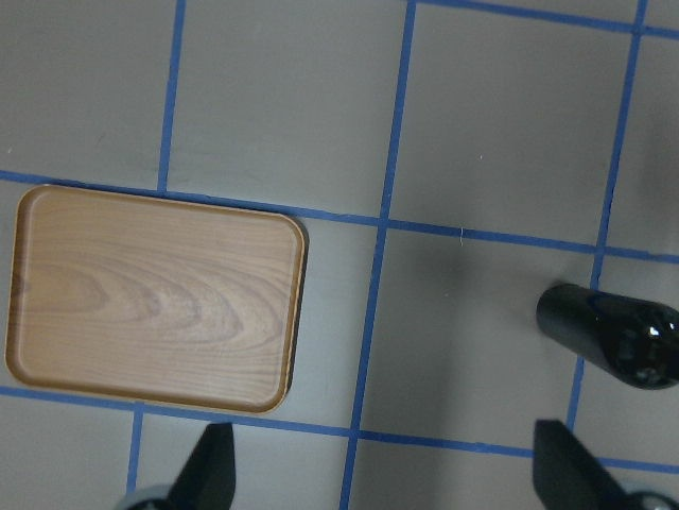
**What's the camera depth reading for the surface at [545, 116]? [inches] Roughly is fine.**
about 21 in

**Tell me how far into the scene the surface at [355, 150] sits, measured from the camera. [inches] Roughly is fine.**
about 21 in

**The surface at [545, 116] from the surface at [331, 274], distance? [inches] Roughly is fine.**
about 11 in

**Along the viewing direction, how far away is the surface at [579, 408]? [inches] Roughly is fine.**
about 22 in

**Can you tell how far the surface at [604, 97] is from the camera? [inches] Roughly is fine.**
about 21 in

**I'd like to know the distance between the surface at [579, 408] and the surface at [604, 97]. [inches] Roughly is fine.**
about 14 in

